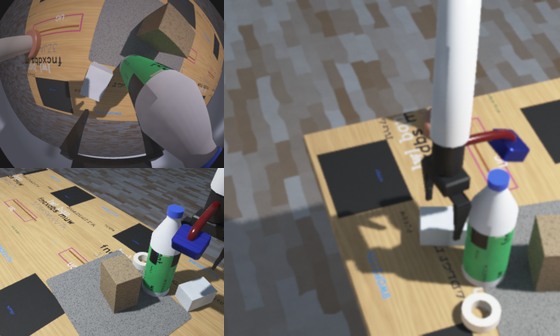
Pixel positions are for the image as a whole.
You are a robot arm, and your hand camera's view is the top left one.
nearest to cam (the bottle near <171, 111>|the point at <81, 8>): the bottle near <171, 111>
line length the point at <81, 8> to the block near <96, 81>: 185 mm
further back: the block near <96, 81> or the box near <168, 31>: the block
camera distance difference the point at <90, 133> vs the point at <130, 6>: 1440 mm
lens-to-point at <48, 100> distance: 232 mm
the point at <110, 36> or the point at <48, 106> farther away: the point at <48, 106>
